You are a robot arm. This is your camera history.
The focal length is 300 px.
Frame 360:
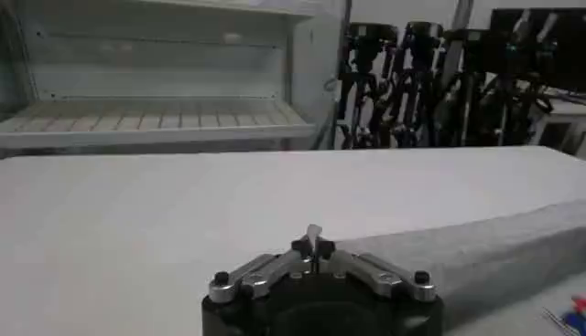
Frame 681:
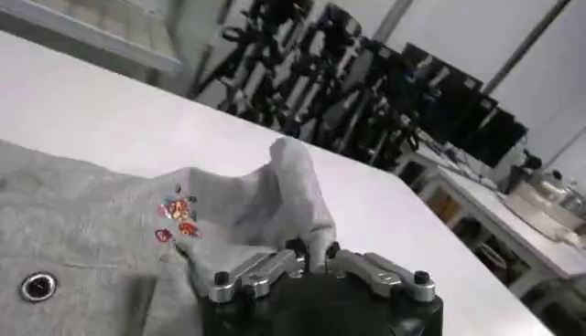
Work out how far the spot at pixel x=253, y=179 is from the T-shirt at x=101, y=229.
about 124 mm
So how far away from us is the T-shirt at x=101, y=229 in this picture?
about 216 mm
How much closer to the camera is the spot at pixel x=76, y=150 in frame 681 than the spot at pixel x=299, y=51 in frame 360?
879 mm
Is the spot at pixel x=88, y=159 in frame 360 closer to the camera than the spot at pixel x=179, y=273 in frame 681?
no
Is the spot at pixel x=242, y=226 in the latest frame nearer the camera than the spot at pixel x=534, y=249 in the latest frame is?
yes
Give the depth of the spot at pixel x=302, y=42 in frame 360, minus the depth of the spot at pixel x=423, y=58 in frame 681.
-635 mm
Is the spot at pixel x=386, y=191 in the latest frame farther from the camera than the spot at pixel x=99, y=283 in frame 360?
yes
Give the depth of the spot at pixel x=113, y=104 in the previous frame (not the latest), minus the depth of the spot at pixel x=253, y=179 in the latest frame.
800 mm
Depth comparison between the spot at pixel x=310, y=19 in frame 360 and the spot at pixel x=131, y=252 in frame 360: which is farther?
the spot at pixel x=310, y=19 in frame 360
